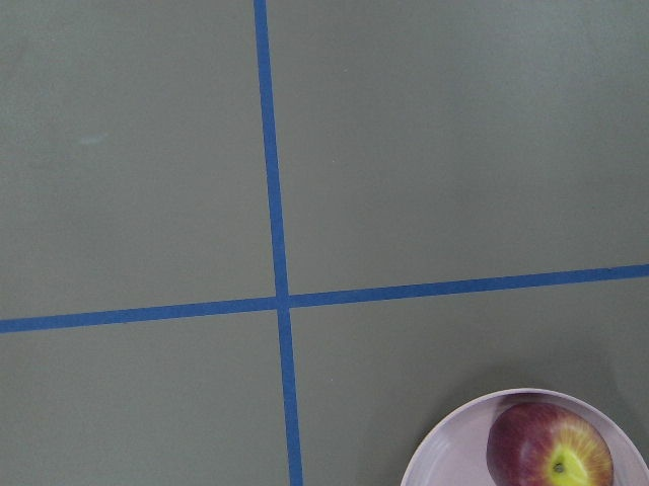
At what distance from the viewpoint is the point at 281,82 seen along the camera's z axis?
391mm

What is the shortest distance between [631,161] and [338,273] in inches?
10.47

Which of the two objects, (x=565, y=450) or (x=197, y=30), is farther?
(x=197, y=30)

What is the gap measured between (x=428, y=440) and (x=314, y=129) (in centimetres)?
25.8

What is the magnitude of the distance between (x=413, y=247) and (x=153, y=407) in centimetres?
24.2

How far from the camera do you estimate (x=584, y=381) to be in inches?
15.00

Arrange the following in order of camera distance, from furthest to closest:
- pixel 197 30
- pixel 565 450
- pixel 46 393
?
pixel 197 30
pixel 46 393
pixel 565 450

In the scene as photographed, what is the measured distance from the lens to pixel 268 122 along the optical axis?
1.274 ft

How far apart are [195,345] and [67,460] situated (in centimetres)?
13.0

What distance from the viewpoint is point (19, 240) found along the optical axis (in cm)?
37.4

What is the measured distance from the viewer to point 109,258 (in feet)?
1.231

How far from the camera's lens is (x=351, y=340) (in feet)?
1.236

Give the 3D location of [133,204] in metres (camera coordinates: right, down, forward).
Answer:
(-0.154, -0.033, 0.379)

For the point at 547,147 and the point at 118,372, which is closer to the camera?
the point at 118,372

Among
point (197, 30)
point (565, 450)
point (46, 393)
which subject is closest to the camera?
point (565, 450)

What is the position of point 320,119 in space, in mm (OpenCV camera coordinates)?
(-3, -104, 390)

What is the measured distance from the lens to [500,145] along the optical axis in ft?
1.291

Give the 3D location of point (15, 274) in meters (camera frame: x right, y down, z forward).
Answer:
(-0.245, 0.024, 0.372)

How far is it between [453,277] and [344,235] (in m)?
0.096

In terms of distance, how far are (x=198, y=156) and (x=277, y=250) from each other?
101mm

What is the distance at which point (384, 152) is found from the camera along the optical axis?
390 mm

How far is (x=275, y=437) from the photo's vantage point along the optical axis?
369mm

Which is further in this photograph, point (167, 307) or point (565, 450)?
point (167, 307)
